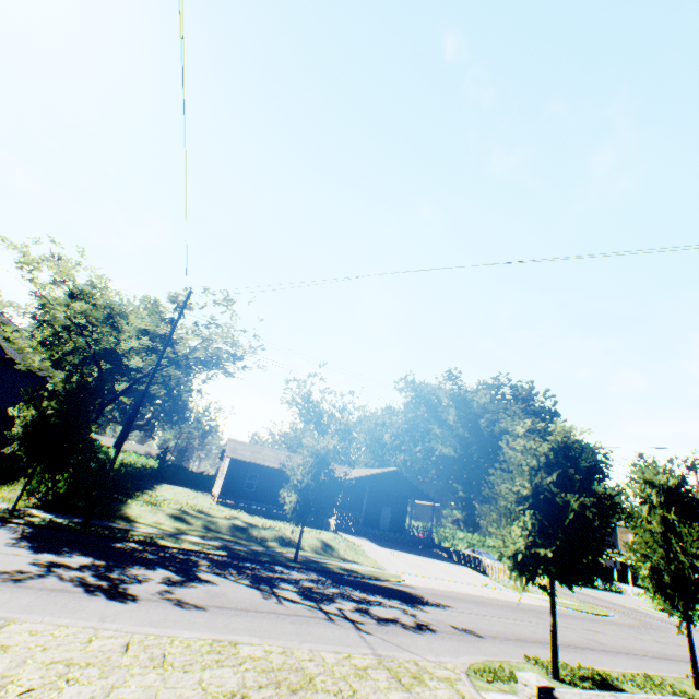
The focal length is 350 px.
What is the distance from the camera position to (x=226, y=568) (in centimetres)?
1355

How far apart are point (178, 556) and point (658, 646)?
73.8ft

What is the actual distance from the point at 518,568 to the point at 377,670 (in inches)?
204

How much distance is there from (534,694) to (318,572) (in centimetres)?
1228

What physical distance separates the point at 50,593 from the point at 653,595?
1835 centimetres

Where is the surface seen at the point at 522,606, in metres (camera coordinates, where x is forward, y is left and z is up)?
(19.14, -9.48, -14.09)

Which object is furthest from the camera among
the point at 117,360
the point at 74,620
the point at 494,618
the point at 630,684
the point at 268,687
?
the point at 117,360

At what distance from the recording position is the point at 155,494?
27859 mm

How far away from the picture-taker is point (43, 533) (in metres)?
12.8

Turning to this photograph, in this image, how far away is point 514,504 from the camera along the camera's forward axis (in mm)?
10555

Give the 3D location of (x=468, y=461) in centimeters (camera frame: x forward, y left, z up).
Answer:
(7806, -2647, -2500)

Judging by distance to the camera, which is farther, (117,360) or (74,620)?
(117,360)

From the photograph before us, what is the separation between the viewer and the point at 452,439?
76.6m

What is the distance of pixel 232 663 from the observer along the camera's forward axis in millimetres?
6453

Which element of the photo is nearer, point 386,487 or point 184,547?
point 184,547

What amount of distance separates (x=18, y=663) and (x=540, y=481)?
12.0 m

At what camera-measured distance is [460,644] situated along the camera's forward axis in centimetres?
1059

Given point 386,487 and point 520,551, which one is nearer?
point 520,551

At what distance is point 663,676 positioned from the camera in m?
11.5

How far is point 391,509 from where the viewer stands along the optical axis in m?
38.5

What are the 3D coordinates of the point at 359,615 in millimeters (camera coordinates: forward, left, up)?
(11242, -334, -8555)

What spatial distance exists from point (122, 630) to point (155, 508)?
1760 cm

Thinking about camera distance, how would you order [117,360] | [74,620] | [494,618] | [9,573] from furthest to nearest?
1. [117,360]
2. [494,618]
3. [9,573]
4. [74,620]
